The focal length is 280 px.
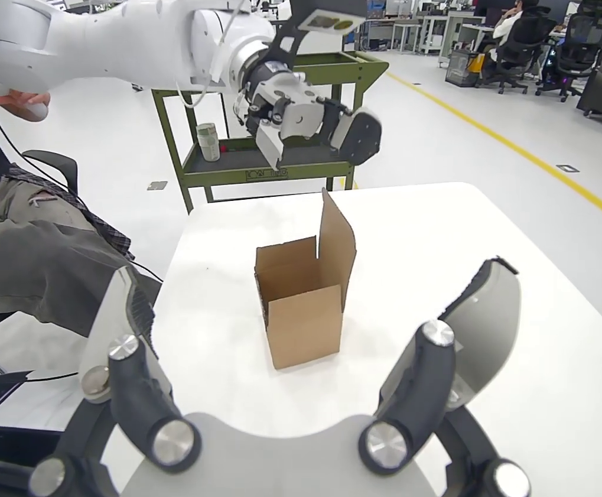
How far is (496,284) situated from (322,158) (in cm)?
106.9

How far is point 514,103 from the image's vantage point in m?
3.08

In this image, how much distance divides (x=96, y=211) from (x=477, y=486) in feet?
6.72

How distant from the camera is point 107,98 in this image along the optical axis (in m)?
3.59

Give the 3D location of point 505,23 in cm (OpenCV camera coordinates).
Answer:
(224.3, -246.1, 296.7)

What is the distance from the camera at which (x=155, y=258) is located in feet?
4.29

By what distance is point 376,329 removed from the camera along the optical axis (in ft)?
1.17

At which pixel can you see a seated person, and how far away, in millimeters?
(12, 234), 501 millimeters

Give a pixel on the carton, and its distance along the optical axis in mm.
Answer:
(305,302), 261 mm

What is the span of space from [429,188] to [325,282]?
1.266 ft

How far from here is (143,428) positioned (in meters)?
0.06

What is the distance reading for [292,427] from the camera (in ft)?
0.91

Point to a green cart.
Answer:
[277, 168]

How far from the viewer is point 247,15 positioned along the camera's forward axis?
0.33m

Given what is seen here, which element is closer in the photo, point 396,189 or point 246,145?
point 396,189

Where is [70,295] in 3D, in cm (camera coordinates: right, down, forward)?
(-43.3, 8.9, 49.4)

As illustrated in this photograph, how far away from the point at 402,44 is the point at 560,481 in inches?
242.29

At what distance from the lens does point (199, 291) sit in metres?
0.41

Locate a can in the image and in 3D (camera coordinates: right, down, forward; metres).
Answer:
(208, 140), at (-0.377, -0.426, 1.104)

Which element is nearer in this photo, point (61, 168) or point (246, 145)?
point (61, 168)
